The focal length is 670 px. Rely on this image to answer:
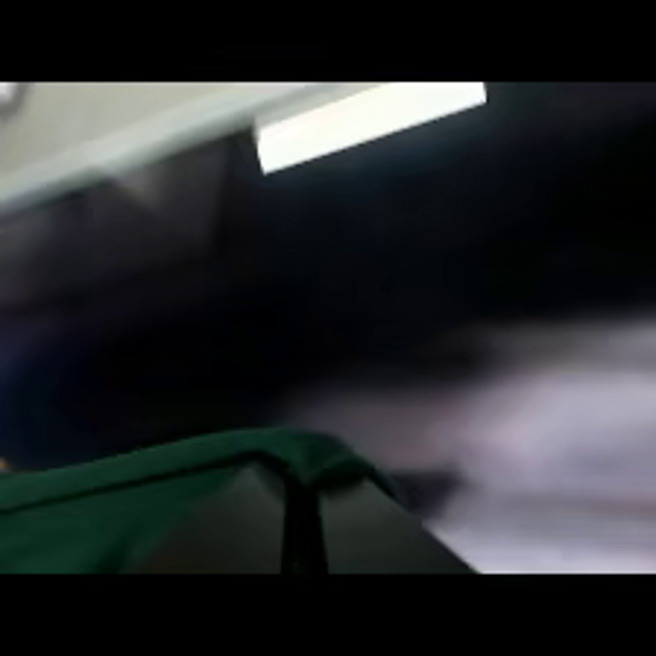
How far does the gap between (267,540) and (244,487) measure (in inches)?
0.64

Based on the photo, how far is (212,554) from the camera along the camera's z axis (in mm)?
103

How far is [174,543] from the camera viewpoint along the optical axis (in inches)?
4.23

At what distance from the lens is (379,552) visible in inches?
4.13

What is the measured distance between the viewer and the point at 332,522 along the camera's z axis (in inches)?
4.65

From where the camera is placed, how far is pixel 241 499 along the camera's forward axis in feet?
0.413

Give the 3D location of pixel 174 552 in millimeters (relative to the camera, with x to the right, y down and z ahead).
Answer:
(-17, 29, 105)

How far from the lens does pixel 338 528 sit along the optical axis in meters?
0.115

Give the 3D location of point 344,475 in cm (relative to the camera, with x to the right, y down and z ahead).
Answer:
(1.2, 2.3, 13.9)

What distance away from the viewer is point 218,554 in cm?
10.3

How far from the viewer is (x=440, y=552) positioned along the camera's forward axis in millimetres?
104

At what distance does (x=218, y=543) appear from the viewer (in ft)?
0.352

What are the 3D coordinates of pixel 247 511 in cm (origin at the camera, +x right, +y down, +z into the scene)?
(-0.7, 2.6, 12.0)
